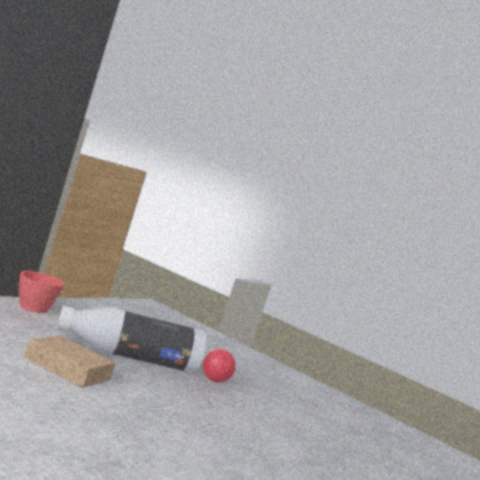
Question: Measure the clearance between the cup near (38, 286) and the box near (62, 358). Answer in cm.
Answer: 13.2

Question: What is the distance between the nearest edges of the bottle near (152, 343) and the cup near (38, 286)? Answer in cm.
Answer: 7.2

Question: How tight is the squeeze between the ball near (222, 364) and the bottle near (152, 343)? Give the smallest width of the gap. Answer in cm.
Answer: 0.6

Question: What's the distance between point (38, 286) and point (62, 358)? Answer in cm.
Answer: 20.1

